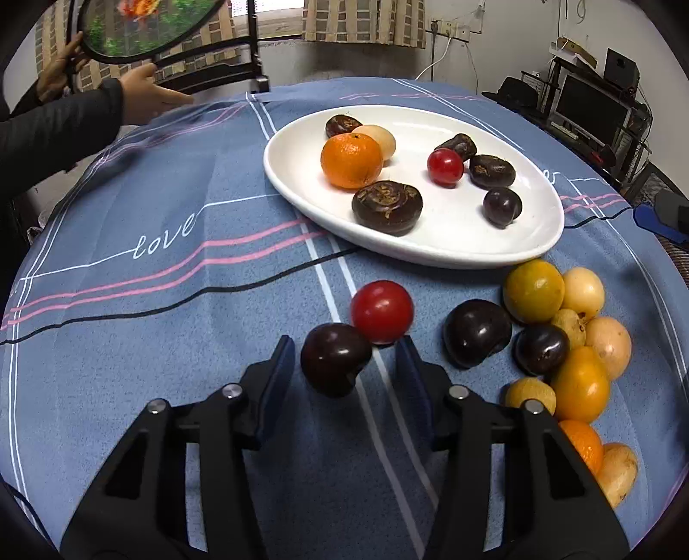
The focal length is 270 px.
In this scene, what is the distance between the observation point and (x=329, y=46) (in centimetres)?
72.8

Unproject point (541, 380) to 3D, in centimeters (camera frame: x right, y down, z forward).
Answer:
(10.2, 5.5, 10.0)

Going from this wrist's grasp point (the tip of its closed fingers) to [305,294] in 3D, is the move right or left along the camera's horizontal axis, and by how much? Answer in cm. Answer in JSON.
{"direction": "left", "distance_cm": 1.9}

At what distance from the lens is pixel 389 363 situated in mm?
116

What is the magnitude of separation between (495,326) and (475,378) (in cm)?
2.8

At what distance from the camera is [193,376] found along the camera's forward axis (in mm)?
103

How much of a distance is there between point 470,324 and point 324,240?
9.4 cm

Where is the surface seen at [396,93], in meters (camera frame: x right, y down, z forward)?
(0.094, -0.319, 0.385)

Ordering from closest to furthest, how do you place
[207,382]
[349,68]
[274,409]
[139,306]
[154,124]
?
[274,409] → [207,382] → [139,306] → [154,124] → [349,68]

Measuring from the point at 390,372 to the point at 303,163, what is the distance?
17.6 centimetres

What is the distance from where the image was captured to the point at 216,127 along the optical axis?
0.314 meters

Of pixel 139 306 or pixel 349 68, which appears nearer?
pixel 139 306

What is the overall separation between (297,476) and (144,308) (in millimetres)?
125

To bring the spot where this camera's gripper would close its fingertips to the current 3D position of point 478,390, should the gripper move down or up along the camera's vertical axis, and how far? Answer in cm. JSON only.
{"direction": "down", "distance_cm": 2.2}

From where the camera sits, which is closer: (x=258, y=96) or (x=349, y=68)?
(x=258, y=96)

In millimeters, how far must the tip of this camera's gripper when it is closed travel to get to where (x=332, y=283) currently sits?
31

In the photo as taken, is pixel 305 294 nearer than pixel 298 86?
Yes

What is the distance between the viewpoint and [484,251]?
15.8 cm

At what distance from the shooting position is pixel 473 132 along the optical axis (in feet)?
0.826

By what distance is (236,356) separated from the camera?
4.41 inches

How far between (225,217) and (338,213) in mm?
77

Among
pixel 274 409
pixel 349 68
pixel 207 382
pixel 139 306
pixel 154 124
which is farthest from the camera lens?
pixel 349 68

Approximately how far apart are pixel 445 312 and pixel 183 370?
13.7cm

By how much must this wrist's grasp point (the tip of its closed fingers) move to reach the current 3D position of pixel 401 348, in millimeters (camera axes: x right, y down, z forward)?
(25, -3, -24)

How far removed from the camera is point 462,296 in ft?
0.456

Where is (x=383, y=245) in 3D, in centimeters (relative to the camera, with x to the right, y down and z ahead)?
(1.9, -1.3, 12.4)

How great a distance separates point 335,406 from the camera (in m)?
0.103
